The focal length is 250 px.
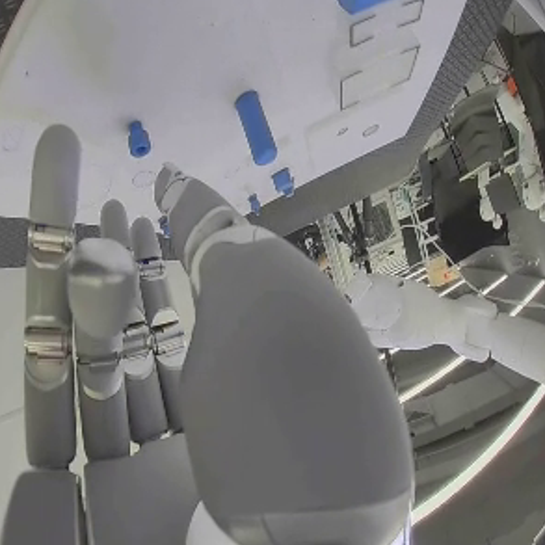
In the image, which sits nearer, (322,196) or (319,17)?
(319,17)

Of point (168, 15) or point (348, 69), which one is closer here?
point (168, 15)

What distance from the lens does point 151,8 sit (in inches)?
3.12

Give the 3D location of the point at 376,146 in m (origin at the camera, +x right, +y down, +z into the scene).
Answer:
(0.160, -0.148, 0.349)

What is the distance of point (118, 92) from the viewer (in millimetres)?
108

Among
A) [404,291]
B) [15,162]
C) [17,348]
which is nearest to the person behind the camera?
[15,162]

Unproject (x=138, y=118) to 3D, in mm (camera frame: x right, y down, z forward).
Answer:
(-82, -82, 134)

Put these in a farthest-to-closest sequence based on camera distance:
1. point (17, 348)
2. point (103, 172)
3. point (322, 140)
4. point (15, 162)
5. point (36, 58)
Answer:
point (17, 348) > point (322, 140) > point (103, 172) > point (15, 162) > point (36, 58)

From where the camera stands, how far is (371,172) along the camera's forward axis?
494 millimetres

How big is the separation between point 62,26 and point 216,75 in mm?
92

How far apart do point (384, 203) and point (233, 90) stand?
278.0cm

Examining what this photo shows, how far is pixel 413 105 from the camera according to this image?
0.27m

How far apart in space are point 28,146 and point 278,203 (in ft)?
1.25

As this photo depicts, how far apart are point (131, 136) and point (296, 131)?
162 millimetres

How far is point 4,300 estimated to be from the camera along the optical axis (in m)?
0.58

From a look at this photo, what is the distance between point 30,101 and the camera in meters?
0.08

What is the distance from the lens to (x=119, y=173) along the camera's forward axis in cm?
17.3

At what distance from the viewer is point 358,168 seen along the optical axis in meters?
0.44

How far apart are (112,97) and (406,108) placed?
32.0cm

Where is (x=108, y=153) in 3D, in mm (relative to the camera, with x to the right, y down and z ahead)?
(-114, -71, 146)

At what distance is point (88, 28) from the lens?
0.231 ft

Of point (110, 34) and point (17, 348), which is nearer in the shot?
point (110, 34)

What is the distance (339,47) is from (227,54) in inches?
3.20
